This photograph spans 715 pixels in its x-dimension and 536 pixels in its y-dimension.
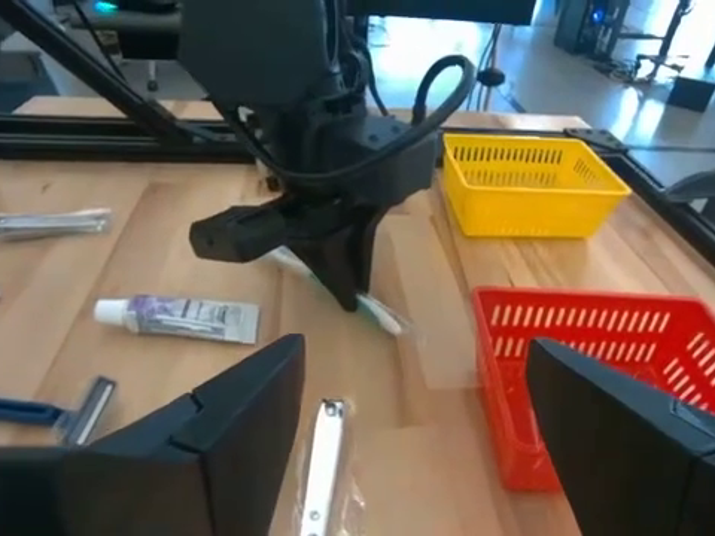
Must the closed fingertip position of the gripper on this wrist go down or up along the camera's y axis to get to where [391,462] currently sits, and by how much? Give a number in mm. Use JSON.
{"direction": "down", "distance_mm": 86}

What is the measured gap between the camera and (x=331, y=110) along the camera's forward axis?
273mm

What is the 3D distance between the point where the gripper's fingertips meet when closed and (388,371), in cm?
20.8

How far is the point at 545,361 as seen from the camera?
0.311 feet

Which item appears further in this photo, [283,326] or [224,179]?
[224,179]

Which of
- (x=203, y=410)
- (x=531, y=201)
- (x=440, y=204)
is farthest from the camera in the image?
(x=440, y=204)

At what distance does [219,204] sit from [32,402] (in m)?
0.235

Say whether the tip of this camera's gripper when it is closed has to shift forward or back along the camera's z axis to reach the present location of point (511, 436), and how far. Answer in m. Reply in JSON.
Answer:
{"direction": "forward", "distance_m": 0.121}

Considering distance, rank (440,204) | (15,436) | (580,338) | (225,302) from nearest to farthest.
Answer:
(15,436), (580,338), (225,302), (440,204)

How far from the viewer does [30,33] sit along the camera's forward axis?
0.430 metres

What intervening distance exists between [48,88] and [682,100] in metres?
3.934

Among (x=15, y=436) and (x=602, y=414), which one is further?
(x=15, y=436)

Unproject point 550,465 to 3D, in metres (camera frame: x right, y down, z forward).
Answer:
(0.094, 0.096, 0.229)

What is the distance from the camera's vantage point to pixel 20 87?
147.4 centimetres

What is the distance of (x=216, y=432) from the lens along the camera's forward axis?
0.210ft

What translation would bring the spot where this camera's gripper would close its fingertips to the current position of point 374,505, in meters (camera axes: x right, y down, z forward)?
(-0.007, 0.101, 0.133)

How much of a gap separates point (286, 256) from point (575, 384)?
1.088 feet

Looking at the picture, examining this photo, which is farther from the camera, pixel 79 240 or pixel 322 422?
pixel 79 240

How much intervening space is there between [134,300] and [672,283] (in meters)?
0.424

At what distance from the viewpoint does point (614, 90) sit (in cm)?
362.1

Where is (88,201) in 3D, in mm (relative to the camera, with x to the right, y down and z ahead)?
(-245, -60, 450)

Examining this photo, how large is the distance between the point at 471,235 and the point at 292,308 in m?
0.184

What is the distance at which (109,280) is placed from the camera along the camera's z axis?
36.5 cm

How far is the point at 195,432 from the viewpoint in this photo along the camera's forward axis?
6.4 centimetres

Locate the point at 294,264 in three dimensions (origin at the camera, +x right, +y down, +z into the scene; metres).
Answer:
(-0.051, -0.003, 0.393)

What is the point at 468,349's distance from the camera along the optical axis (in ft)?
1.081

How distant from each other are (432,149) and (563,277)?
0.637 feet
